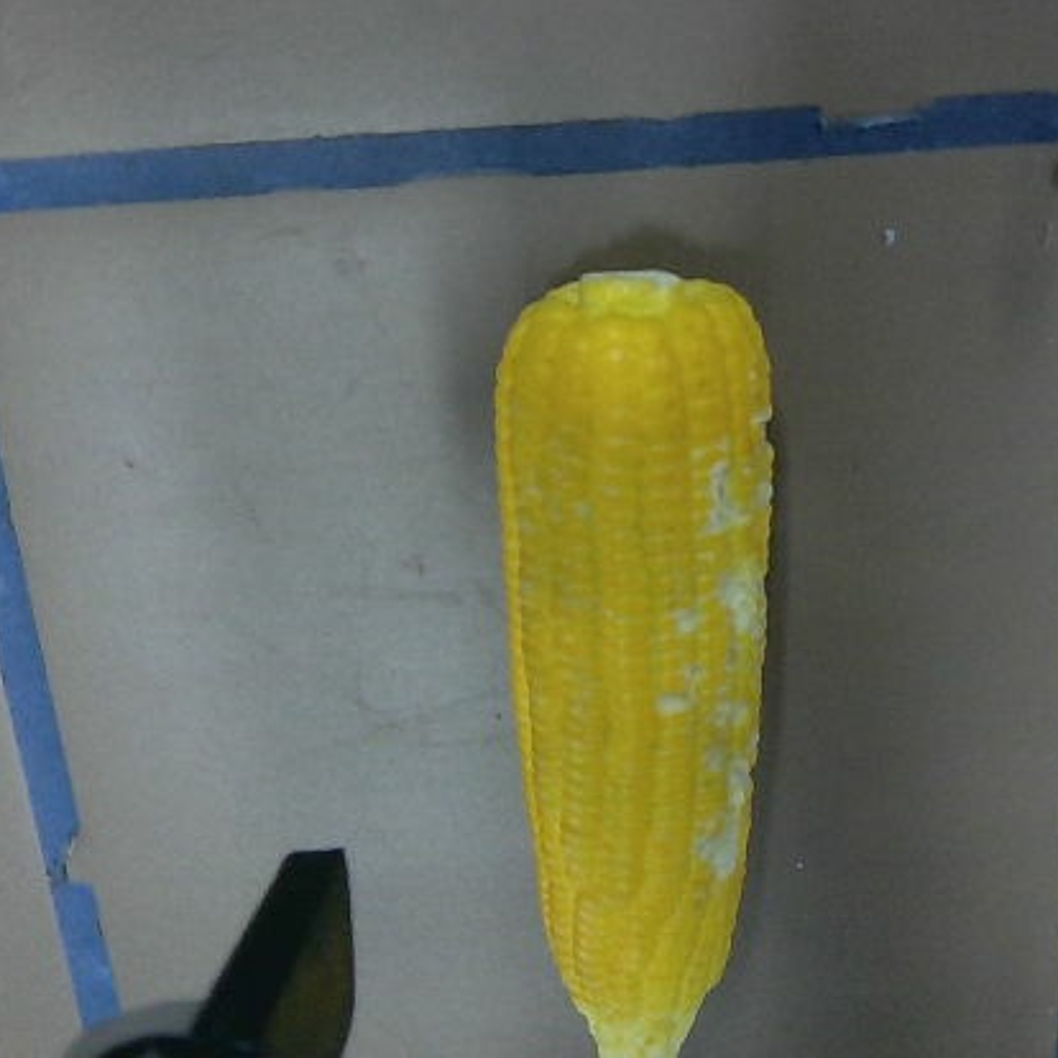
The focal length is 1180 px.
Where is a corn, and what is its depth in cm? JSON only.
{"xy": [635, 456], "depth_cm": 20.0}
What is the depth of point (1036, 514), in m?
0.256
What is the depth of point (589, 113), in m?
0.228
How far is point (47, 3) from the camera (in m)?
0.218
